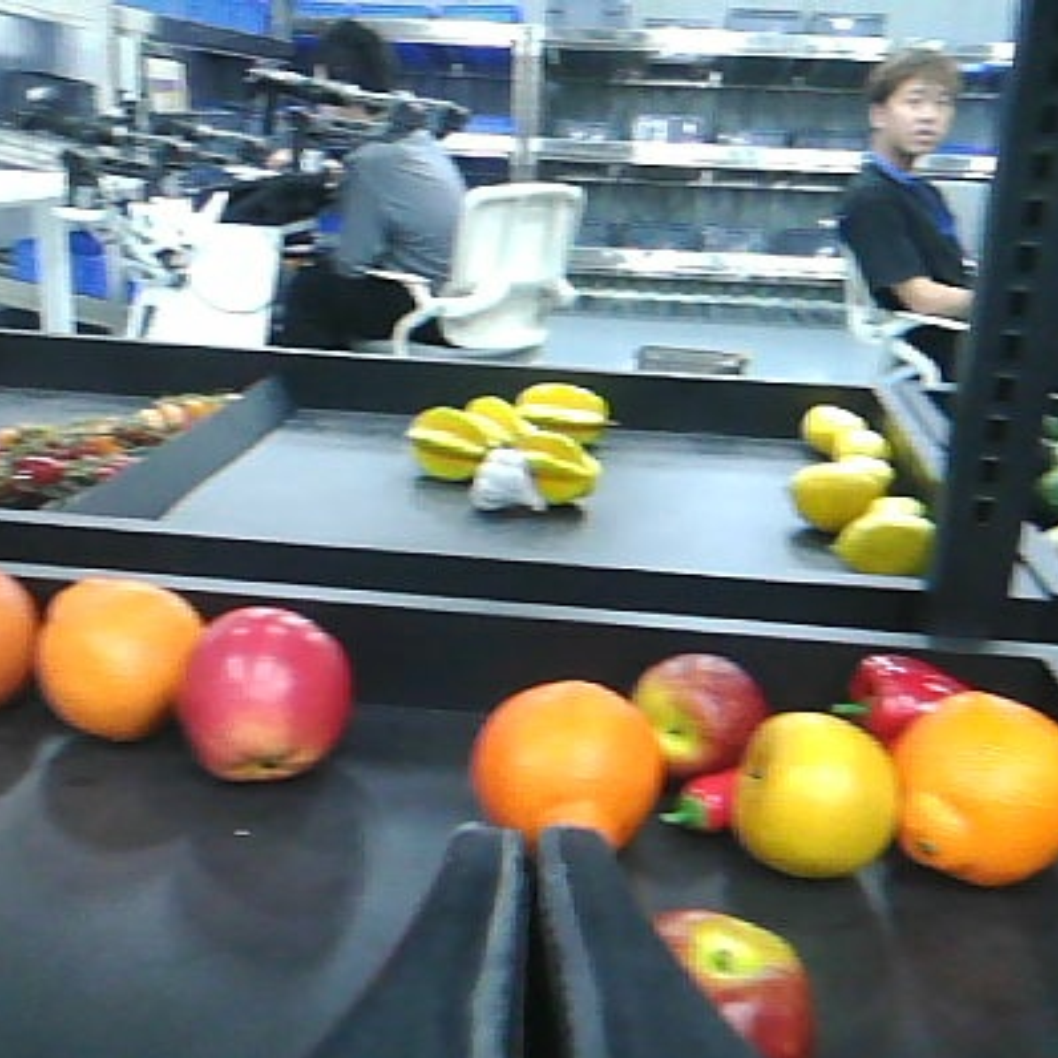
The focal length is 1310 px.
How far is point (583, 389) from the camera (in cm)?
157.3
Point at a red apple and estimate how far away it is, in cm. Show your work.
Position in the image: (269, 684)
Edge pixels: (179, 693), (352, 693)
Apparent size = 352 - 179 = 173 px
Physical size: about 9.4 cm
Depth = focal length * physical size / apparent size = 1310 * 9.4 / 173 = 71.2 cm
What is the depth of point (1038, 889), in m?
0.67
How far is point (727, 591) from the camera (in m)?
0.91
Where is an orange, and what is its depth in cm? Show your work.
Position in the image: (995, 777)
Edge pixels: (991, 695), (991, 883)
Apparent size = 883 - 695 = 188 px
Physical size: about 9.5 cm
Depth = focal length * physical size / apparent size = 1310 * 9.5 / 188 = 66.2 cm
